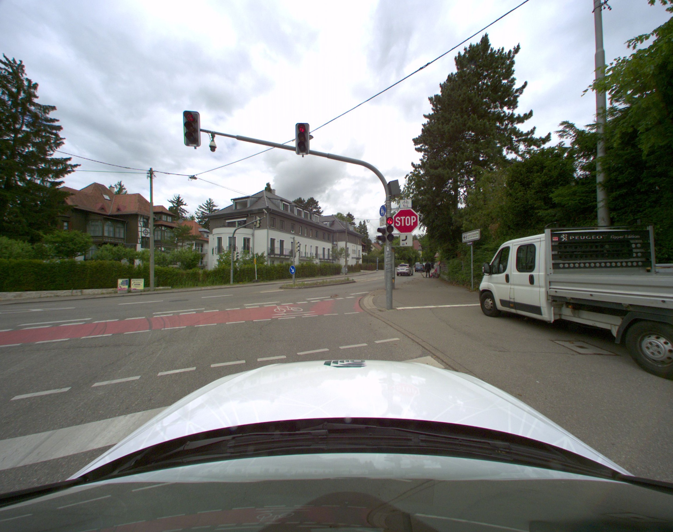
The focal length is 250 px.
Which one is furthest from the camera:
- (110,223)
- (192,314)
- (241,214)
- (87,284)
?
(110,223)

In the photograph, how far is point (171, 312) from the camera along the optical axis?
8.68 meters

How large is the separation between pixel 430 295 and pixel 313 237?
122ft

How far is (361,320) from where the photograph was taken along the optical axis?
718cm

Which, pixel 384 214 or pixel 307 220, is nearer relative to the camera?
pixel 384 214

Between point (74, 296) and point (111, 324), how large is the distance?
1770 centimetres

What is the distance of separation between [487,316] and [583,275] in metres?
3.36

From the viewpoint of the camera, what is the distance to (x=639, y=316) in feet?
11.4

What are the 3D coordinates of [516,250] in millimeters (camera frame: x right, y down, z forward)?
(4272, -329, 6146)

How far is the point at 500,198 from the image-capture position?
1229 centimetres

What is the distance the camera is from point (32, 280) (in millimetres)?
18039

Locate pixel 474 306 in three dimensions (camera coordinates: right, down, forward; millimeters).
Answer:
(4761, 1476, 9012)

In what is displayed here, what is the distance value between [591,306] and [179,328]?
878 cm

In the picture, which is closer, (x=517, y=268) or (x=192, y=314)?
(x=517, y=268)

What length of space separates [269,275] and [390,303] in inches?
889

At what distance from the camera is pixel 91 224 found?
3956 centimetres

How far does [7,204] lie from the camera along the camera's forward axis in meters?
24.8

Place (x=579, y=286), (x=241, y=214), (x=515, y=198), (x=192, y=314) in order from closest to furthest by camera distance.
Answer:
(x=579, y=286) → (x=192, y=314) → (x=515, y=198) → (x=241, y=214)

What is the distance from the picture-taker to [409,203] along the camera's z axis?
892 centimetres

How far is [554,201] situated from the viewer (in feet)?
24.9

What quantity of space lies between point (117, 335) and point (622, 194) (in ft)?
43.8

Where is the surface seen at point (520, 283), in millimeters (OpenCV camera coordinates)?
(4225, 440, 5922)

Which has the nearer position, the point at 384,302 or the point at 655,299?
the point at 655,299
